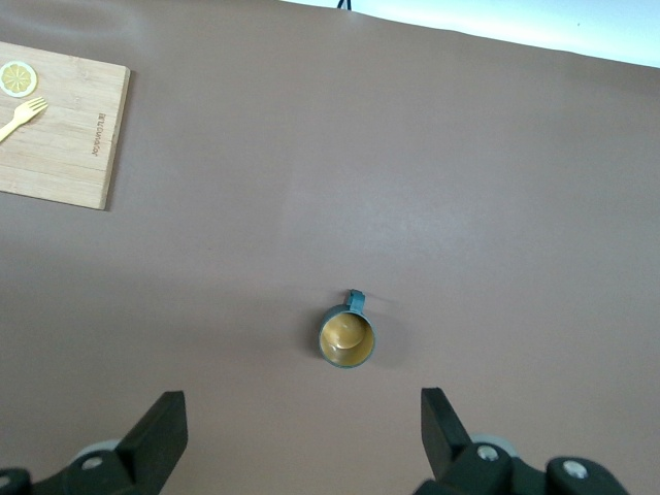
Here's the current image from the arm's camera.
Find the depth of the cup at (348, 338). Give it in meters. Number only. 0.654
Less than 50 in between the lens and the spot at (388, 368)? Yes.
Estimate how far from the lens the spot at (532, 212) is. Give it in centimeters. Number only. 66.1
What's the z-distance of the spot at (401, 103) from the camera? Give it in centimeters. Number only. 66.3
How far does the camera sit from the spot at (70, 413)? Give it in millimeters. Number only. 662
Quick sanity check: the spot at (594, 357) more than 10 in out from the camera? Yes.
